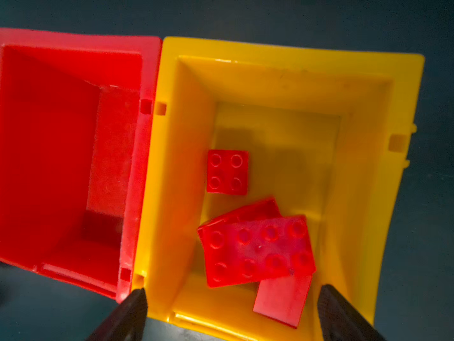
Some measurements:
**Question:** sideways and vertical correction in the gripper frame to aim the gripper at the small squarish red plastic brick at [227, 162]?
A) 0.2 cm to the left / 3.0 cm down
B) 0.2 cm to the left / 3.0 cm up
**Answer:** B) 0.2 cm to the left / 3.0 cm up

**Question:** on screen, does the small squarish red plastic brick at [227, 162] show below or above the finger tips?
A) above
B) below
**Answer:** A) above

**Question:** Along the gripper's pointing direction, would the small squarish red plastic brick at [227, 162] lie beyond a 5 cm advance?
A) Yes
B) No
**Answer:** A) Yes

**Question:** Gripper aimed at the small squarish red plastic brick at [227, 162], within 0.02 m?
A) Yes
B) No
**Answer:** B) No

